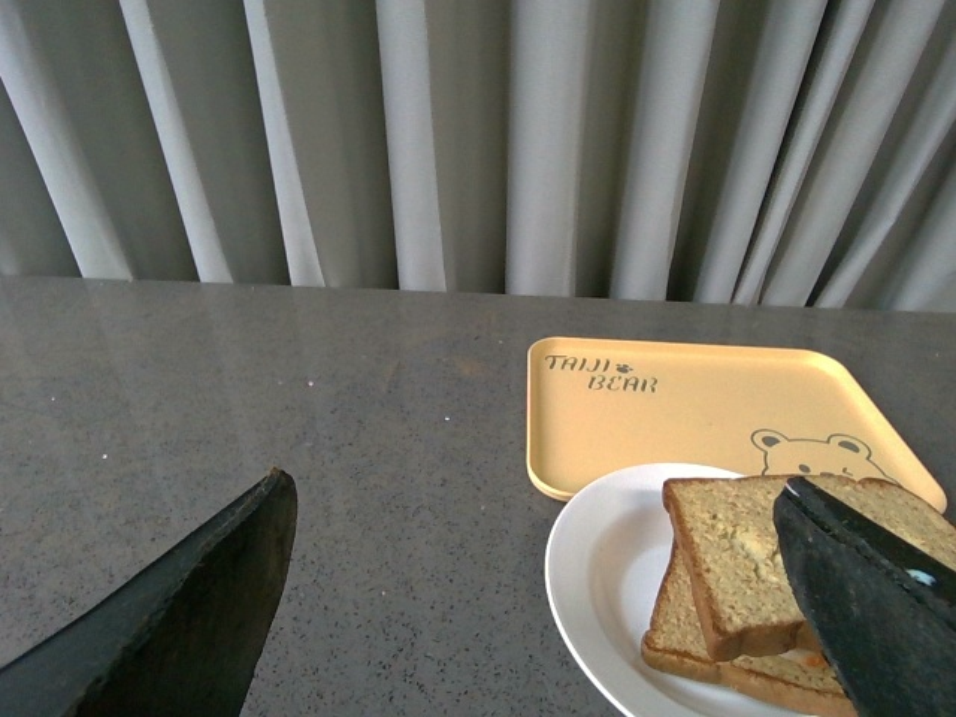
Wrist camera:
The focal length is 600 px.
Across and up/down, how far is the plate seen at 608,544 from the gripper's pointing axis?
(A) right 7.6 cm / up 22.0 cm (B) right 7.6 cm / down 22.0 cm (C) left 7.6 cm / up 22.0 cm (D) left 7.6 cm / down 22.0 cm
(B)
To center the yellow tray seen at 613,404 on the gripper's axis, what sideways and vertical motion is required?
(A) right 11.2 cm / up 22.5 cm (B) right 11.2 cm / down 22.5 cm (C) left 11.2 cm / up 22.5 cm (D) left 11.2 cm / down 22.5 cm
(B)
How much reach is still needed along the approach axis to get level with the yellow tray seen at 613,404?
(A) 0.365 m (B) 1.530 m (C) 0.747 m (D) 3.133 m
(A)
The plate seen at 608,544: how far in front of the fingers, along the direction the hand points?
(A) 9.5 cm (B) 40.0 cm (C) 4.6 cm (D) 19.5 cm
(D)
